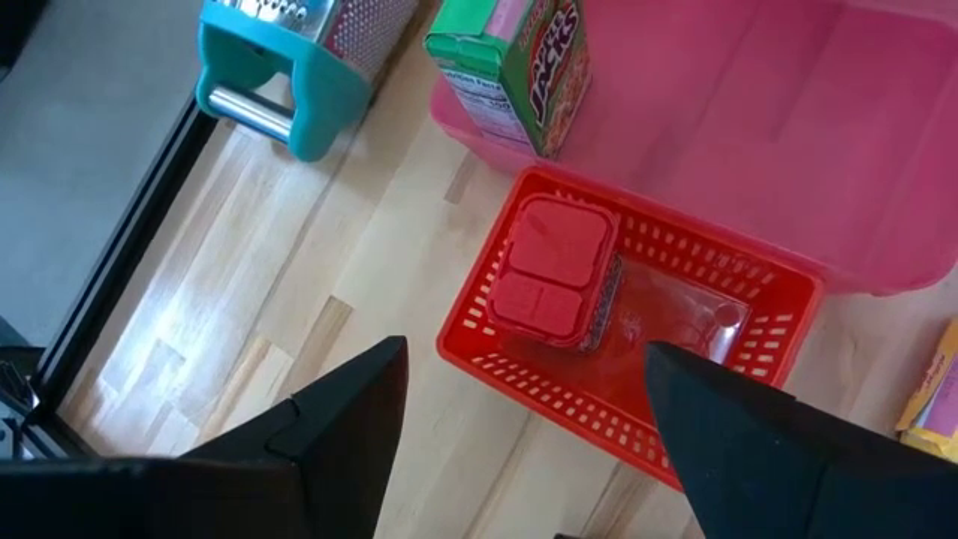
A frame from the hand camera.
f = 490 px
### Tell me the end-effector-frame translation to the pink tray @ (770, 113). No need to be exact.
159 millimetres right, 48 millimetres up, 204 millimetres forward

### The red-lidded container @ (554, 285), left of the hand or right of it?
right

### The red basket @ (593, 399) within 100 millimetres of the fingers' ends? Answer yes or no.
no

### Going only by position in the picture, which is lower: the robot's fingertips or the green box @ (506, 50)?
the robot's fingertips

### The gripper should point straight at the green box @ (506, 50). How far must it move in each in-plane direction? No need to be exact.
1 millimetre left, 75 millimetres up

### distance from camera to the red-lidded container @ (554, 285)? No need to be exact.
215 millimetres

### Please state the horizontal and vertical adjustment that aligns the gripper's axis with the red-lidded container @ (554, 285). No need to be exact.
21 millimetres right, 23 millimetres down

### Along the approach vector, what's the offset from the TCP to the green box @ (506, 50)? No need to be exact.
132 millimetres

